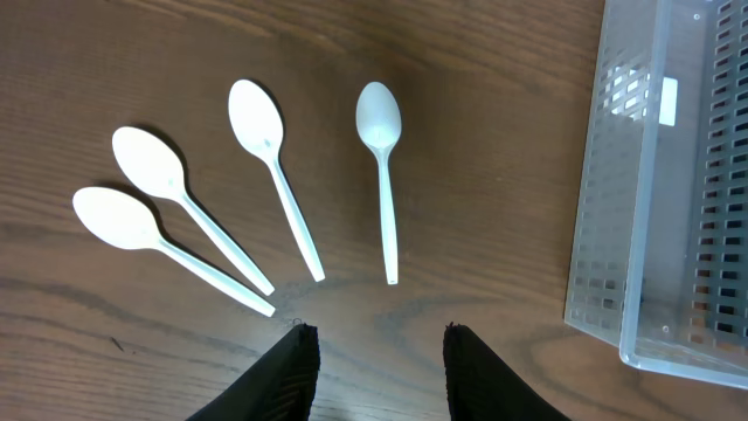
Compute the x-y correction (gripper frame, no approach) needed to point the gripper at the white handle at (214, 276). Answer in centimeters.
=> left: 12.6; down: 10.2
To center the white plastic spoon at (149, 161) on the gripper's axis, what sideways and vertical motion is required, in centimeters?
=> left: 17.7; down: 2.3
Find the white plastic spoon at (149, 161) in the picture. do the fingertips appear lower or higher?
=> lower
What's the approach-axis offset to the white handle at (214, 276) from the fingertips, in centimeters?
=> 17.0
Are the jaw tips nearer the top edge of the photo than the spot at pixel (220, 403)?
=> yes
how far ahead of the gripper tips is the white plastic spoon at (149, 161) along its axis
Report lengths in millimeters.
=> 209
